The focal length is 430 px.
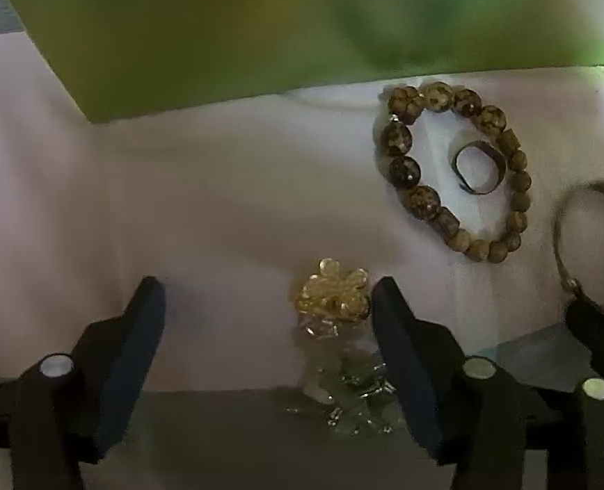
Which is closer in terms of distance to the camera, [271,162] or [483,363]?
[483,363]

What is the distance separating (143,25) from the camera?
0.283ft

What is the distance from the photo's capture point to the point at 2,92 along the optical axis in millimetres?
124

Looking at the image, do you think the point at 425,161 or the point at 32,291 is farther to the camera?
the point at 425,161

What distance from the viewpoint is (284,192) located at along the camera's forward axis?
0.14 metres

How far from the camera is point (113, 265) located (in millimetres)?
124

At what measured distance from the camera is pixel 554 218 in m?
0.15

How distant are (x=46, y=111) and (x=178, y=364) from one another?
0.10 metres

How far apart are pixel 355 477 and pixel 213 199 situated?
10.3cm

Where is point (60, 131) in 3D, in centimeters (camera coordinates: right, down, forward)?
(-8.3, -3.7, 12.6)

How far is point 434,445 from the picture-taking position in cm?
7.0

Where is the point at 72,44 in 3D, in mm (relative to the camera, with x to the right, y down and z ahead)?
(-56, -47, 85)

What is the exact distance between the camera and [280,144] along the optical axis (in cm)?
13.8

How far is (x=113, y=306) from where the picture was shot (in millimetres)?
122

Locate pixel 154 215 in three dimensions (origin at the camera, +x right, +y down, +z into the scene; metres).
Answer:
(-0.046, -0.009, 0.128)

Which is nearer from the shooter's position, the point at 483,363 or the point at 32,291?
the point at 483,363

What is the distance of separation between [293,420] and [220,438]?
0.02m

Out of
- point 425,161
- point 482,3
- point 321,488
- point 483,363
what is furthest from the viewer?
point 425,161

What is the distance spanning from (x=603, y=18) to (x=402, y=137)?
0.335ft

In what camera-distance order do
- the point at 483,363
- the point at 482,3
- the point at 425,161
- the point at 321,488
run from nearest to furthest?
the point at 483,363, the point at 482,3, the point at 321,488, the point at 425,161

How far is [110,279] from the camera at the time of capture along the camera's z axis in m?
0.12

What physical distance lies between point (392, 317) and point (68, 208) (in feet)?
0.34

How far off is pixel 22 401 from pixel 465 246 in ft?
0.44
